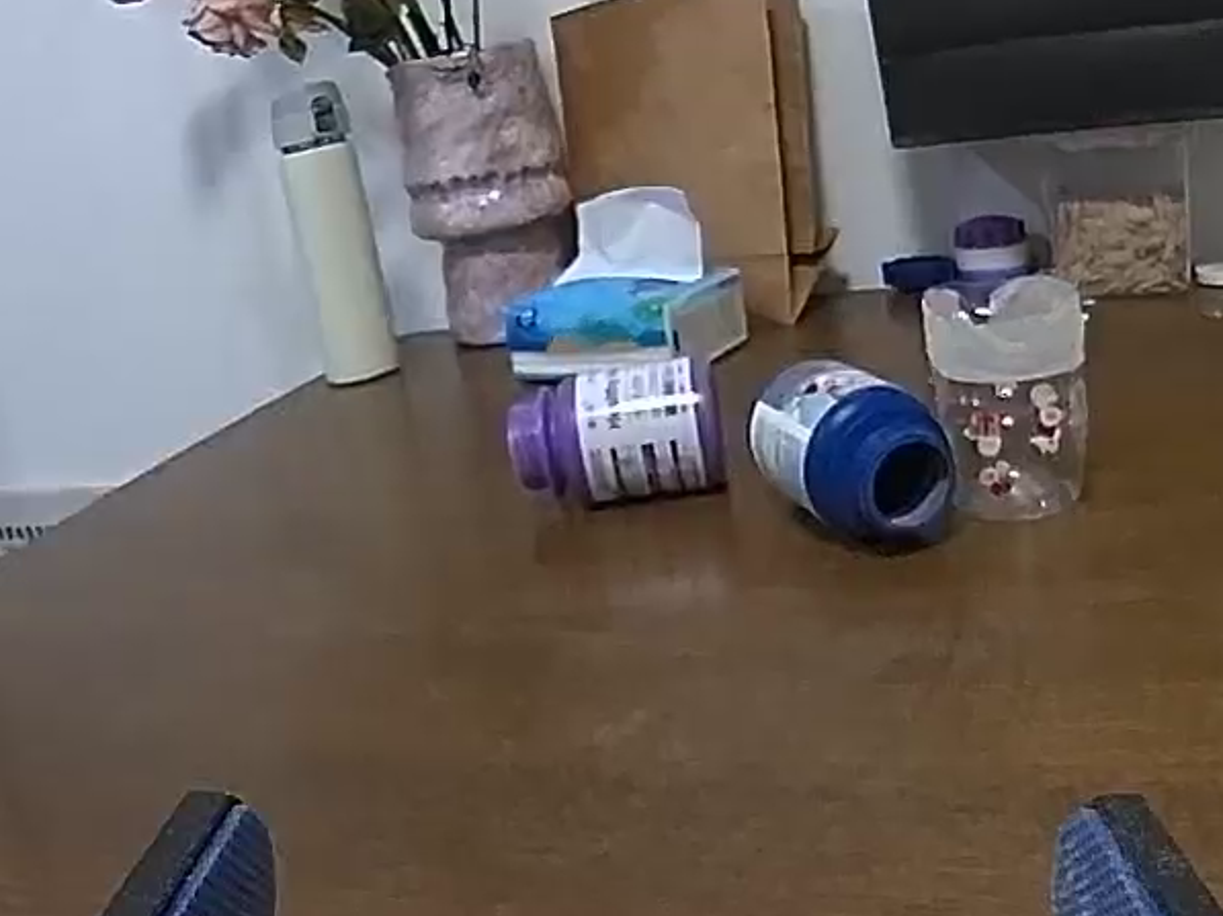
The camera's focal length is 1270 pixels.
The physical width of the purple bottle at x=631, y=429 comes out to 6 centimetres.
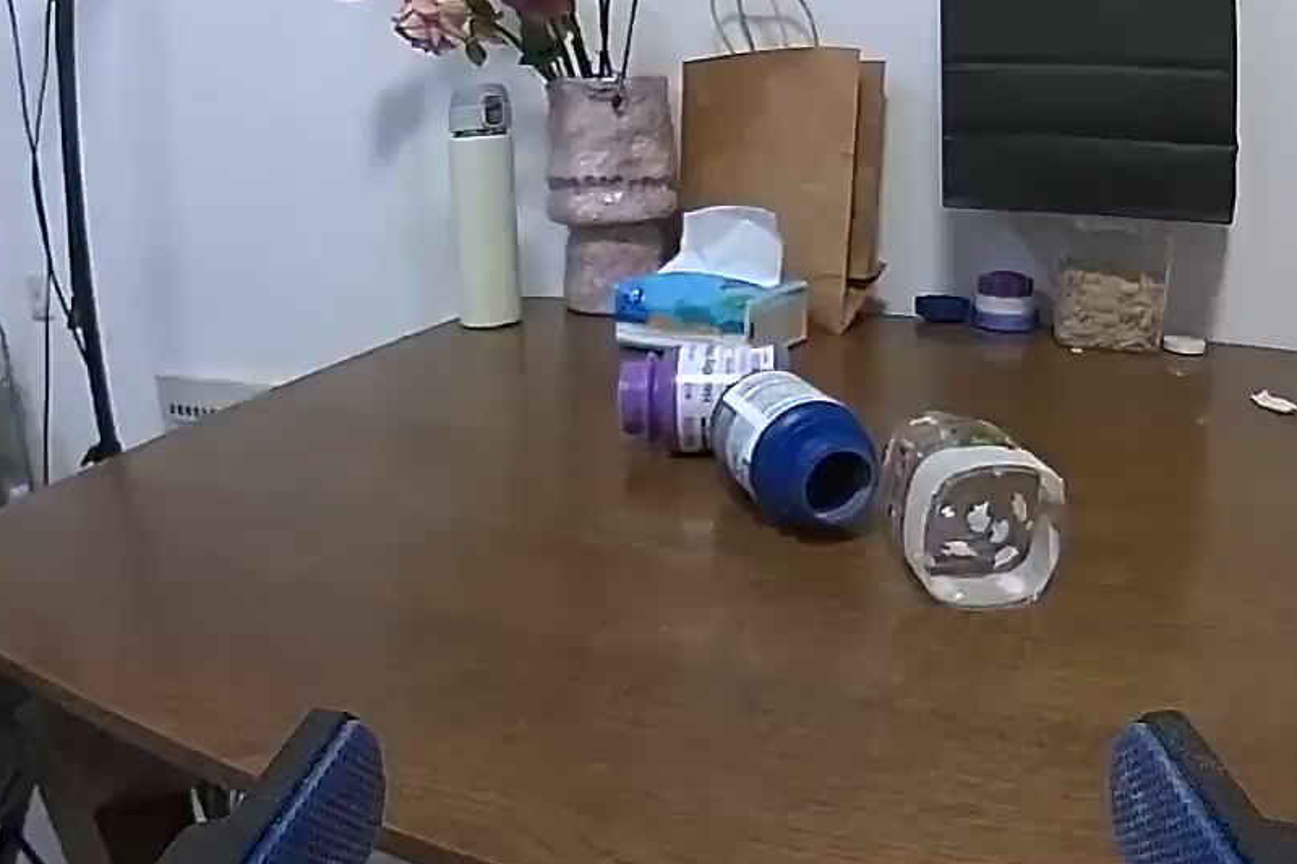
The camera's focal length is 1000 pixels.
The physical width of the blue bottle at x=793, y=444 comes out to 6 centimetres.
